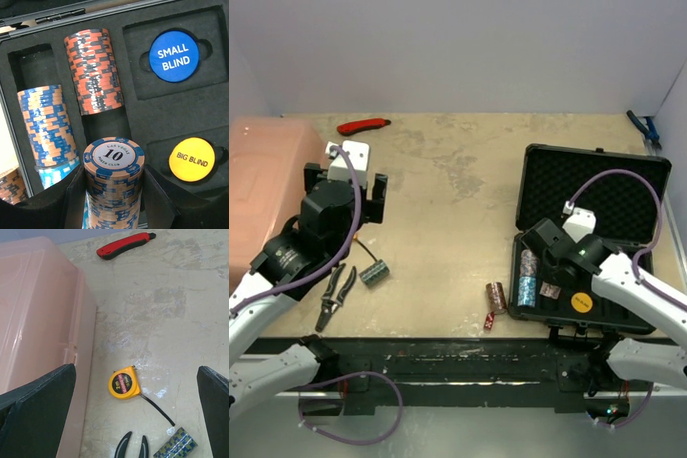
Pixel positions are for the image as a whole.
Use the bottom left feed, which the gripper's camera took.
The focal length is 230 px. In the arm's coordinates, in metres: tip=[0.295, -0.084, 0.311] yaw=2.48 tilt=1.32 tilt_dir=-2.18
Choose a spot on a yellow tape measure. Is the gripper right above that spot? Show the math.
Yellow tape measure: pixel (124, 383)
Spot straight below the gripper: (176, 420)
Gap right in the image ≈ -0.094 m
Gap up in the image ≈ 0.067 m
Image right, in the arm's axes = (cos(yaw), sin(yaw)) = (cos(2.48), sin(2.48)) = (-0.789, 0.614)
Image up, in the arm's axes = (-sin(yaw), cos(yaw)) = (-0.614, -0.789)
Move = gap right × image right + gap up × image up = -0.094 × (-0.789, 0.614) + 0.067 × (-0.614, -0.789) = (0.033, -0.111) m
Goal = tip + move = (0.295, -0.084) + (0.033, -0.111) = (0.328, -0.195) m
Length of the move = √(0.033² + (-0.111)²) = 0.116 m
Lined up (within 0.02 m)? 0.116 ≥ 0.02, so no
